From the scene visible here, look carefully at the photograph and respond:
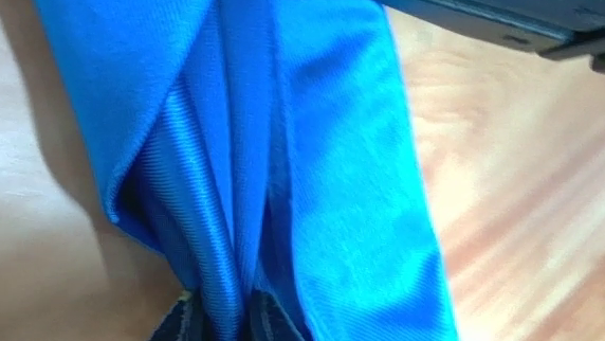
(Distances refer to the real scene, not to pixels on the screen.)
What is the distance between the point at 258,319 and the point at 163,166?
0.110ft

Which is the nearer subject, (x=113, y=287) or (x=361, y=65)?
(x=113, y=287)

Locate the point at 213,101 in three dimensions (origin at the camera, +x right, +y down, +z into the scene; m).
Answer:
(-0.018, -0.013, 0.133)

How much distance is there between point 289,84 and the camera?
0.533 ft

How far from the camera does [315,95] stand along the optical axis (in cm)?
16.9

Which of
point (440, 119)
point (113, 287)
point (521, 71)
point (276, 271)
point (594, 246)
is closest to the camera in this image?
point (113, 287)

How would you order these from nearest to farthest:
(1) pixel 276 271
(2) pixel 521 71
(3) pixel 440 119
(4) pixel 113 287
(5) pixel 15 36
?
1. (5) pixel 15 36
2. (4) pixel 113 287
3. (1) pixel 276 271
4. (3) pixel 440 119
5. (2) pixel 521 71

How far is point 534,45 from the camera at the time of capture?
0.15 m

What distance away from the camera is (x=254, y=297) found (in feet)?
0.46

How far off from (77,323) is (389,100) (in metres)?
0.10

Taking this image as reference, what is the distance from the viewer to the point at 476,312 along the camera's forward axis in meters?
0.24

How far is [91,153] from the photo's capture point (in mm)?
120

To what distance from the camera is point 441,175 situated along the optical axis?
21.3 centimetres

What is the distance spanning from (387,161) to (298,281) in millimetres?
42

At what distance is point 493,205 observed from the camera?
0.24 m

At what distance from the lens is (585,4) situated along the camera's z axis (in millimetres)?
119

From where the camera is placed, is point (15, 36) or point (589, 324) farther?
point (589, 324)

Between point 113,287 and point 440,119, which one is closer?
point 113,287

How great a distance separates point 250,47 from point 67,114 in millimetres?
39

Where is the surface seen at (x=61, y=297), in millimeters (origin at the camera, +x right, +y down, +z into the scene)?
(-48, 25, 130)

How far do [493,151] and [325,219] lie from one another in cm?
8.0

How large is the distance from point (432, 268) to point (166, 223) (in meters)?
0.10

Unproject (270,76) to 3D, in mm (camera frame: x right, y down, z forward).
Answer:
(-7, -19, 147)
